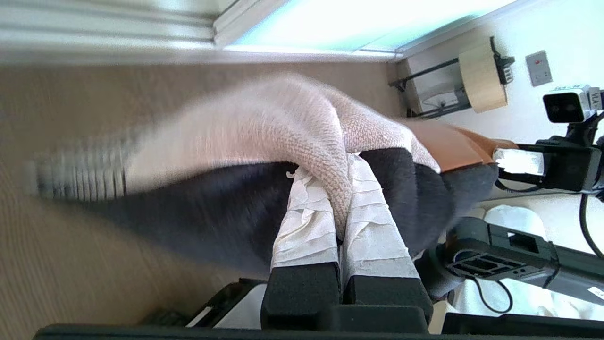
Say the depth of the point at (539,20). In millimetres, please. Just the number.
1759
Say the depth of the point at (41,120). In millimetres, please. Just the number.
600
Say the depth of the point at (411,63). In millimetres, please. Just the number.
2204
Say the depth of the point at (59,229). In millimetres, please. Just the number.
577
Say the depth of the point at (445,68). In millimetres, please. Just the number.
2088
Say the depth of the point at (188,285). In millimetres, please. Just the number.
736
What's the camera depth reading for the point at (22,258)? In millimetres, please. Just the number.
528
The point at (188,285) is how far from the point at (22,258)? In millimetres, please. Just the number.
319
